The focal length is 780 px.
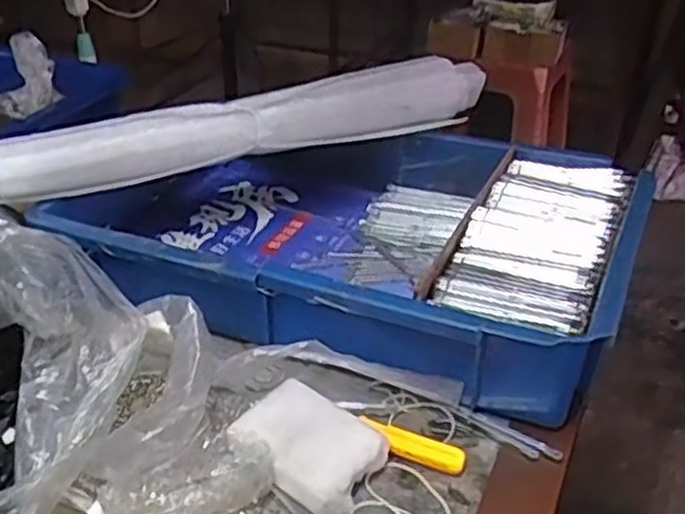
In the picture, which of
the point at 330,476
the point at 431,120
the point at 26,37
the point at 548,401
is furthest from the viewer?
the point at 26,37

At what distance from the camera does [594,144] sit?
2357 millimetres

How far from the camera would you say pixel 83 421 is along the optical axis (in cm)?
42.5

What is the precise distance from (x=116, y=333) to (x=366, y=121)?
0.313 m

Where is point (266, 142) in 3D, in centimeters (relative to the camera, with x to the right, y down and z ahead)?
(-6.3, -9.4, 64.2)

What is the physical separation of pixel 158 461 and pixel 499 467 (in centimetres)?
20.0

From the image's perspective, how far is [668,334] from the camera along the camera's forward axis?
1.587 m

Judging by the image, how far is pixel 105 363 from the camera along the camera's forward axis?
0.456 meters

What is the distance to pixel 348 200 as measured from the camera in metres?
0.739

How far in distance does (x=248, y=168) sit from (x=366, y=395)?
33.8cm

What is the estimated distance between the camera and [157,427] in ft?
1.455

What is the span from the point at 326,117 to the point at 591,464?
2.973 ft

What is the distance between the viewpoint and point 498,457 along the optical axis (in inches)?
18.81

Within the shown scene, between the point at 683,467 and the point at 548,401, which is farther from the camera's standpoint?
the point at 683,467

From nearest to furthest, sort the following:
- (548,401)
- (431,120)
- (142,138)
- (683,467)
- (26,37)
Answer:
1. (548,401)
2. (142,138)
3. (431,120)
4. (26,37)
5. (683,467)

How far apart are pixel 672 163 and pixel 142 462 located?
5.973ft

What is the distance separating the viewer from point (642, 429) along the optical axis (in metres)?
1.384

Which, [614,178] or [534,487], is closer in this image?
[534,487]

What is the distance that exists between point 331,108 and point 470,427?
29.9cm

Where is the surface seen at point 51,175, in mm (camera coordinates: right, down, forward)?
(-222, -63, 579)

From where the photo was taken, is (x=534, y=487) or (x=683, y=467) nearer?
(x=534, y=487)

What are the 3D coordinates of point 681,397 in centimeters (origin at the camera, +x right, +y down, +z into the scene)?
(59.7, 24.9, 143.3)

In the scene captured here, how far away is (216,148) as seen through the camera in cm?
62.1
